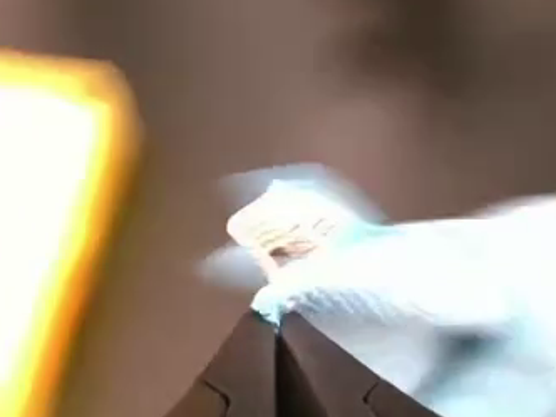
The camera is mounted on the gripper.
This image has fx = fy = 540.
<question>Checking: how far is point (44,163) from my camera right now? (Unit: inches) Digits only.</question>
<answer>13.8</answer>
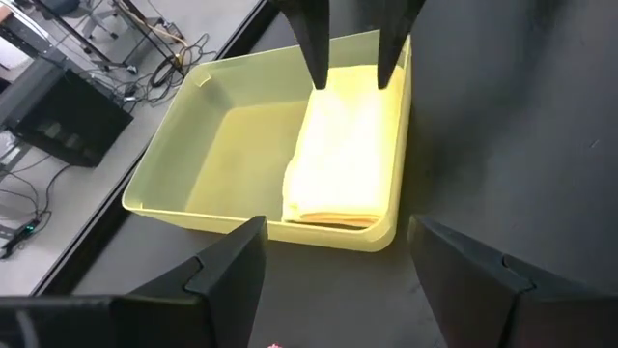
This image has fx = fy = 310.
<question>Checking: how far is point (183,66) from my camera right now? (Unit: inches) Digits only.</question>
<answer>91.7</answer>
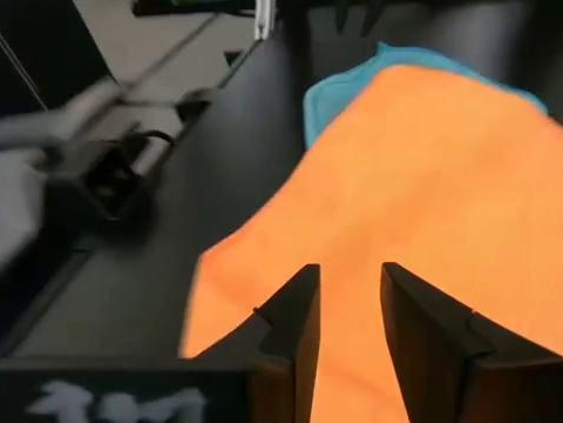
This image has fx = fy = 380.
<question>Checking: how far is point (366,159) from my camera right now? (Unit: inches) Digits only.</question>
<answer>10.3</answer>
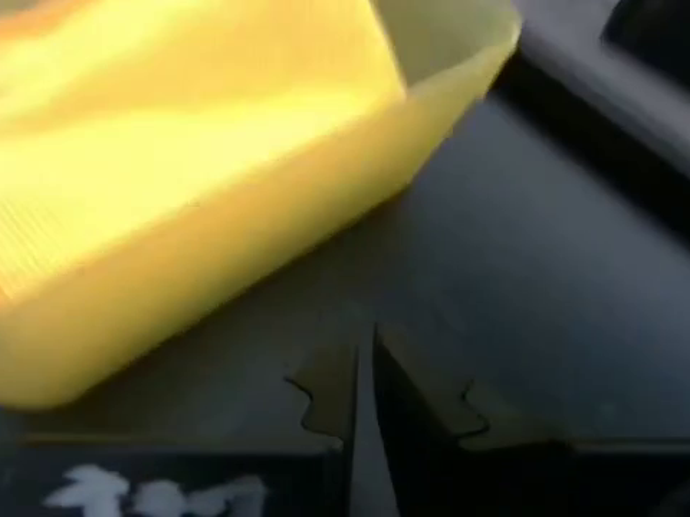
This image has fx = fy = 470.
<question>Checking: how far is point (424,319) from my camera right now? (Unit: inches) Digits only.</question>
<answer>6.6</answer>
